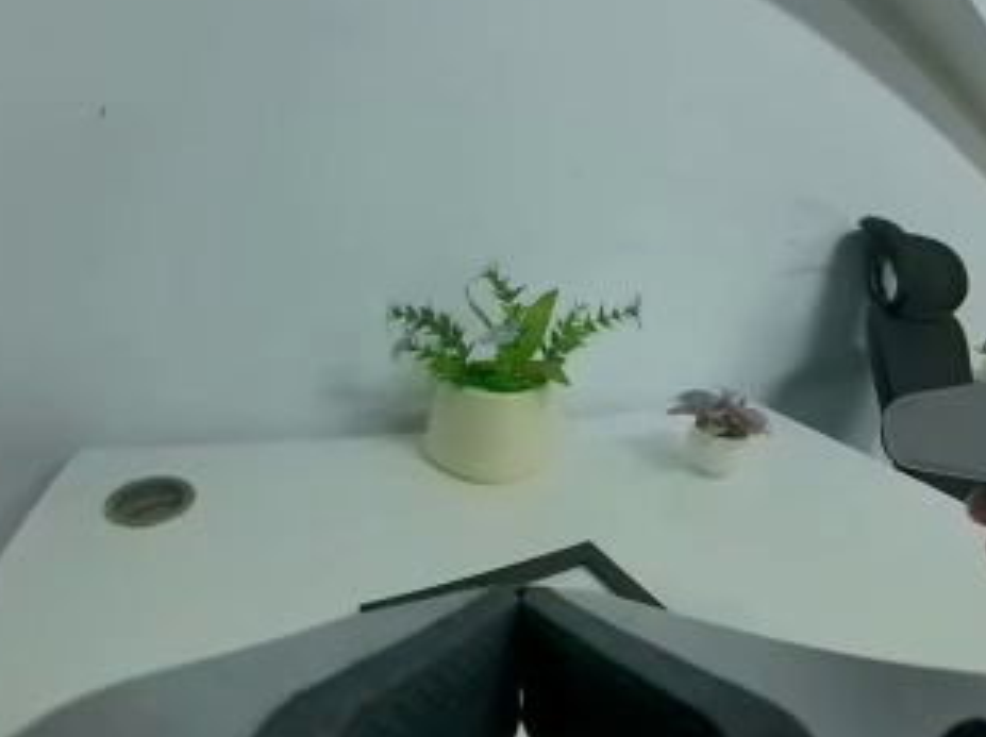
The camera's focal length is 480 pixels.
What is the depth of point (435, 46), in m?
0.39
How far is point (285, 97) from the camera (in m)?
0.35
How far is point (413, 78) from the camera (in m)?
0.39
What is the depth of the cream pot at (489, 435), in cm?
41.0
